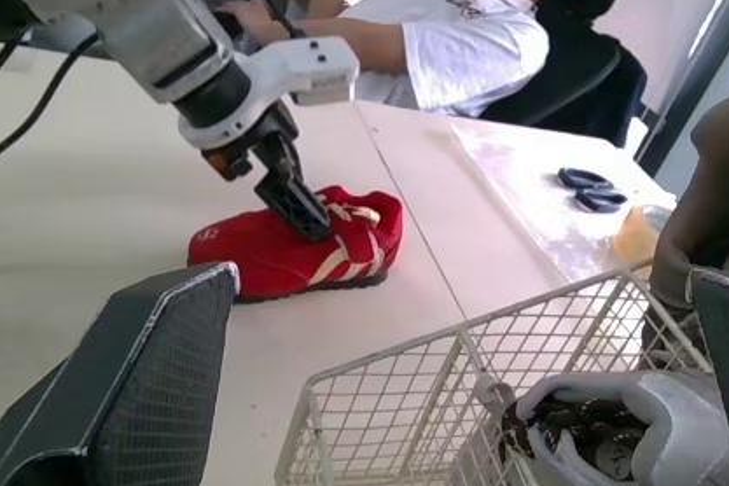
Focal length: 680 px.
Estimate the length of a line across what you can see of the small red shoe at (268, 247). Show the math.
Real size ~ 16.3 cm
Edge pixels: (189, 259), (402, 229)
Size in the image = sqrt((402 - 189)**2 + (259 - 229)**2) = 215 px
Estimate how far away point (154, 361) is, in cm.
7.2
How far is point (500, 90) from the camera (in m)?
1.05
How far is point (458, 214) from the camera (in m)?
0.67
